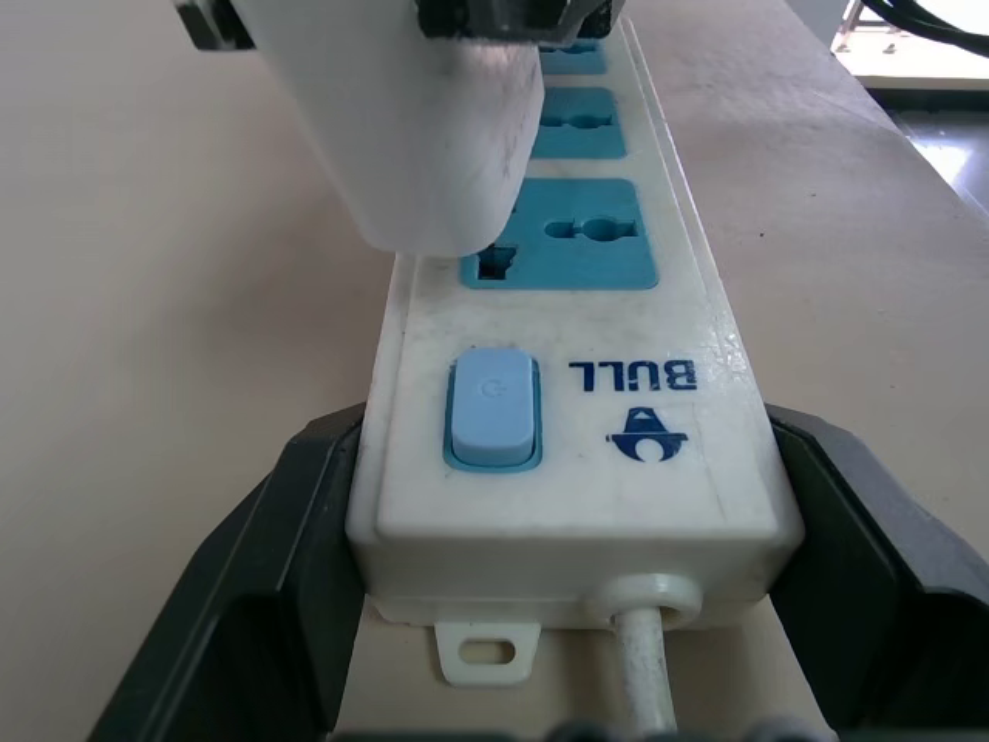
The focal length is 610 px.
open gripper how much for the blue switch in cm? 1.3cm
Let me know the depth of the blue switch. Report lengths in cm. 8.3cm
